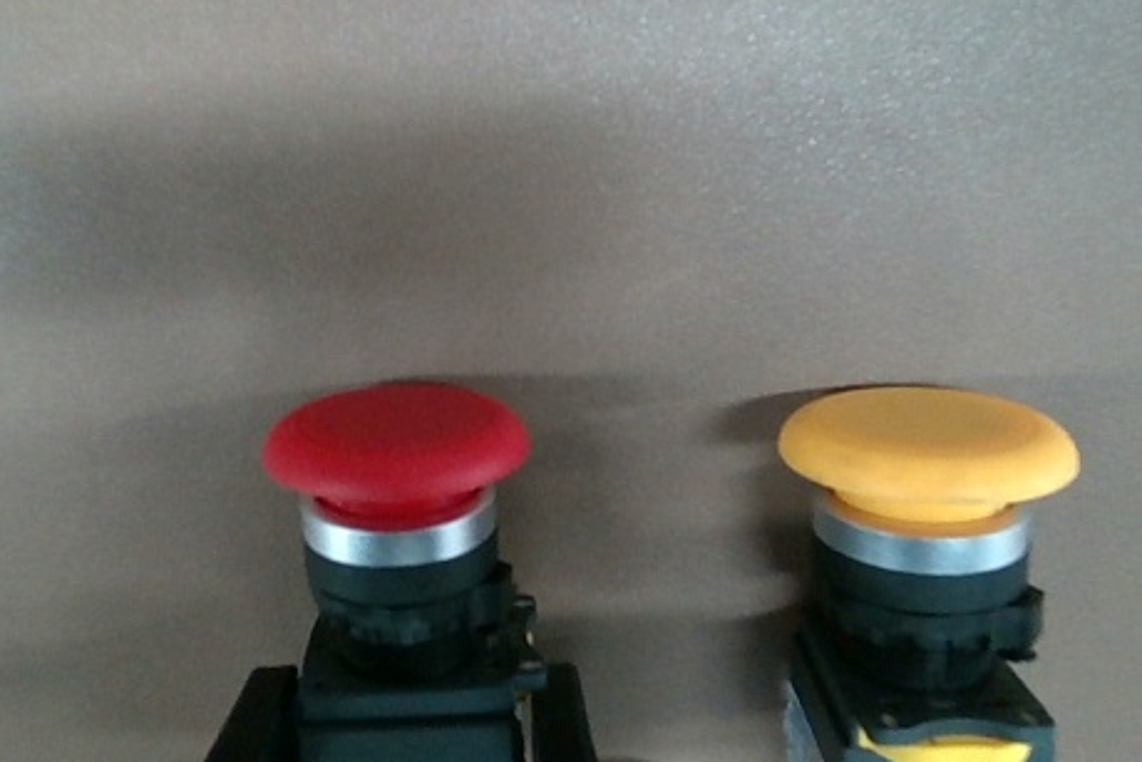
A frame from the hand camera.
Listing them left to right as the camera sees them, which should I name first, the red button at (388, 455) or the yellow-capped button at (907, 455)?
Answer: the red button
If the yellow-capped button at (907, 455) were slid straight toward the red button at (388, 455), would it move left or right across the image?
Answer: left
